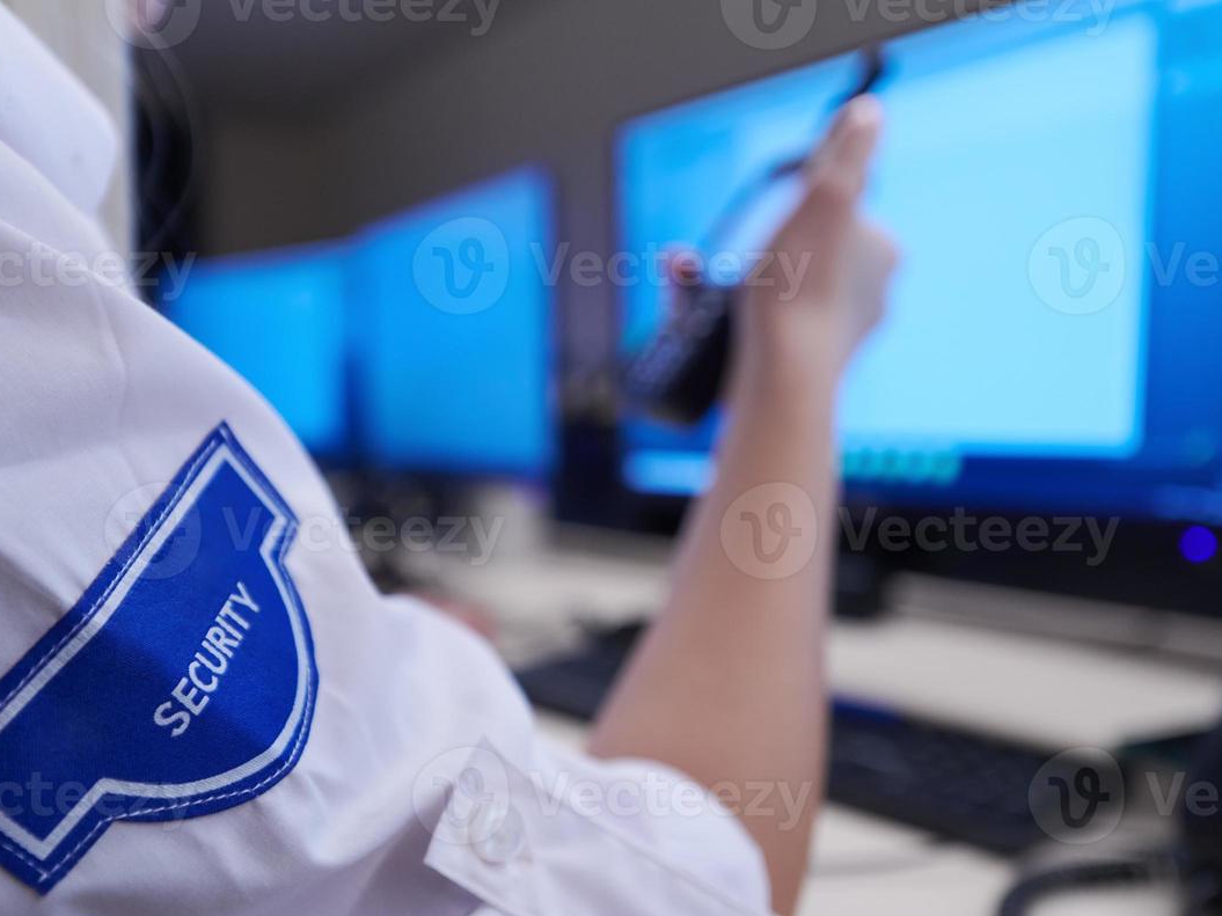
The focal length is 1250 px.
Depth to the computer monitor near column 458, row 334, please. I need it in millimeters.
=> 1391
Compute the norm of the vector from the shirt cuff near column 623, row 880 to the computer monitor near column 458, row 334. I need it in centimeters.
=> 105.0
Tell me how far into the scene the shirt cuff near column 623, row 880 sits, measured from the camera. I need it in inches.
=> 16.3
